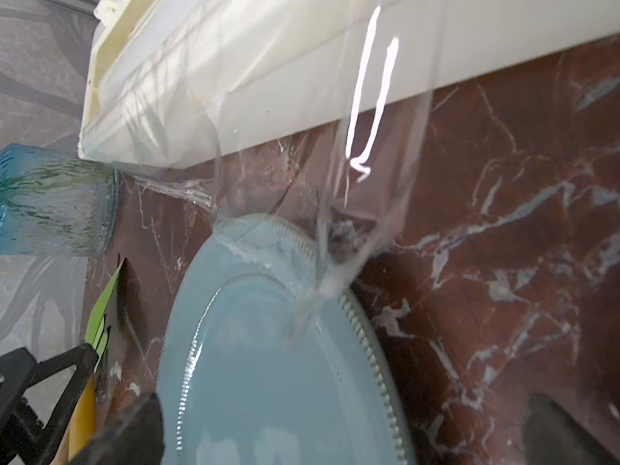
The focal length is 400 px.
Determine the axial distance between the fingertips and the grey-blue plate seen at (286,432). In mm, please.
I'd say 50 mm.

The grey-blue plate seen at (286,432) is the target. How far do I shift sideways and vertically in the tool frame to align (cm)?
The gripper should go 2.4 cm left and 8.5 cm down.

